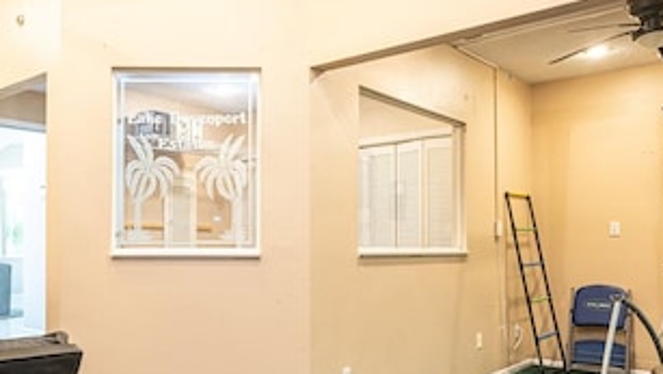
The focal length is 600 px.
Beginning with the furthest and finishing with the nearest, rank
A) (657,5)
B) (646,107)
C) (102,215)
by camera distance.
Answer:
(646,107)
(657,5)
(102,215)

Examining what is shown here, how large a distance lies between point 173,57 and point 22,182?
5.34 metres

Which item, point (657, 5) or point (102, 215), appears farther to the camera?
point (657, 5)

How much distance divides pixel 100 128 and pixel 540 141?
4537 mm

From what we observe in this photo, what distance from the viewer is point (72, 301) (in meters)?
3.05

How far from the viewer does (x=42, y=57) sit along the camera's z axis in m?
3.41

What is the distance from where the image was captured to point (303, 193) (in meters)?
3.40

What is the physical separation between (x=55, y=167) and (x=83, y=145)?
207mm

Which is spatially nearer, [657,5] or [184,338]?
[184,338]

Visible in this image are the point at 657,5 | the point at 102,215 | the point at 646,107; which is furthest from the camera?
the point at 646,107

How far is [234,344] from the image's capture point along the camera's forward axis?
10.6 ft

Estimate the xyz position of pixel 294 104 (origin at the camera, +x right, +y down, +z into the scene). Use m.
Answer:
(-0.23, -0.44, 3.44)

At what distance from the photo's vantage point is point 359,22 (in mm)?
3322

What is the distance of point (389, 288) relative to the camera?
4.07 m

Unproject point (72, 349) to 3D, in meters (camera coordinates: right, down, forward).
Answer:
(-0.96, 0.59, 2.04)

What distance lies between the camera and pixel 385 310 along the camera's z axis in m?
4.01

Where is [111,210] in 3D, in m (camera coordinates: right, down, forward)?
(-1.23, 0.13, 3.19)

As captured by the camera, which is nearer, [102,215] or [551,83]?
[102,215]

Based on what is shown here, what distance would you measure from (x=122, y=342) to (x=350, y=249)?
147cm

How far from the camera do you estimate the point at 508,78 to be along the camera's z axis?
5999 millimetres

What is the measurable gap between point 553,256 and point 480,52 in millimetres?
2175

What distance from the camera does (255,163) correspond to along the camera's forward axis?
11.3 feet

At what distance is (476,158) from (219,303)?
2.86m
